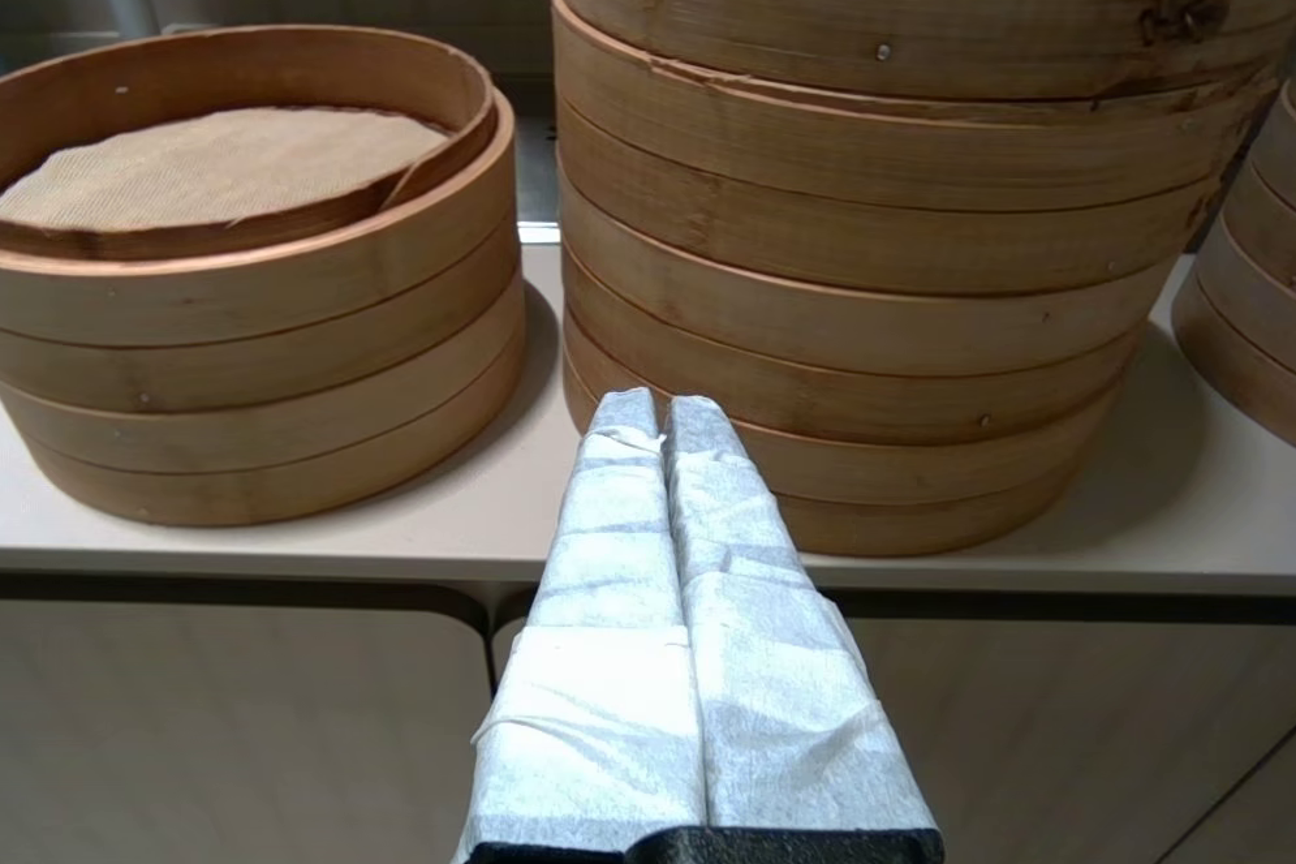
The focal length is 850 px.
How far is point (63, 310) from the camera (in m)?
0.332
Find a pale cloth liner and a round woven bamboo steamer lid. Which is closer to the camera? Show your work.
Pale cloth liner: pixel (233, 163), depth ≈ 45.8 cm
Round woven bamboo steamer lid: pixel (963, 33), depth ≈ 23.5 cm
Comparison: 23.5 < 45.8
Closer: round woven bamboo steamer lid
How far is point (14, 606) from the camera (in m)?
0.425
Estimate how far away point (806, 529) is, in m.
0.383
